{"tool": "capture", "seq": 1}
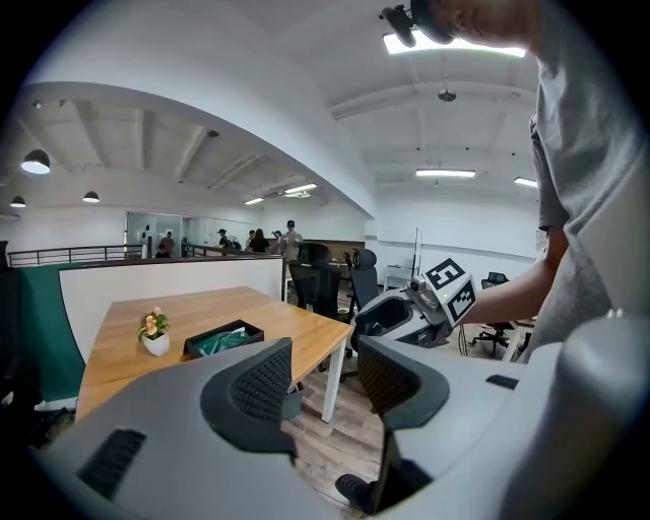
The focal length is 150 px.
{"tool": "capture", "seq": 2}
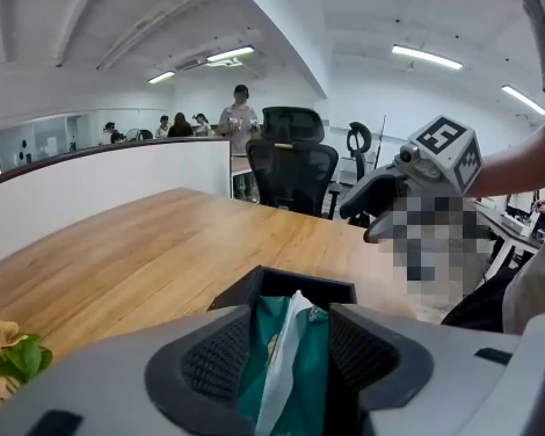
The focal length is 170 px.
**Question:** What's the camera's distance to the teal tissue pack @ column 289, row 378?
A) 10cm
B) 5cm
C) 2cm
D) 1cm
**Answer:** A

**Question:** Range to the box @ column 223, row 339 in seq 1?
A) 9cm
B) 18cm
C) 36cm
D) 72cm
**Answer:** C

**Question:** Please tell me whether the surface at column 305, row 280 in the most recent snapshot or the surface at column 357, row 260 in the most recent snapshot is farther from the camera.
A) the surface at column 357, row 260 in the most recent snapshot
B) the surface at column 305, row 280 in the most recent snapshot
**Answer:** A

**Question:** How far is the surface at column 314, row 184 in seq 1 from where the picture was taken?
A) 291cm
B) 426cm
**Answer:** B

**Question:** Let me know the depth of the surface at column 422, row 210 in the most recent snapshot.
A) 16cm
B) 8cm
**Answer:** A

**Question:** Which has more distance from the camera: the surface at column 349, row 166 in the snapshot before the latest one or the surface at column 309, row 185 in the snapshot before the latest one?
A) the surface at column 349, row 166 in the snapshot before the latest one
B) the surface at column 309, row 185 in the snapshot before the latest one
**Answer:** B

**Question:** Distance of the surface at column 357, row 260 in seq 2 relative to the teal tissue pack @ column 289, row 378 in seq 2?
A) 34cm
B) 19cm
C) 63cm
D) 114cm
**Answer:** A

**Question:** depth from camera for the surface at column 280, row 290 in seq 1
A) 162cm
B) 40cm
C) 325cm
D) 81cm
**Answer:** A

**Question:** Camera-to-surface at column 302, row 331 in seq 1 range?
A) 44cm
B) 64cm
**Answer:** B

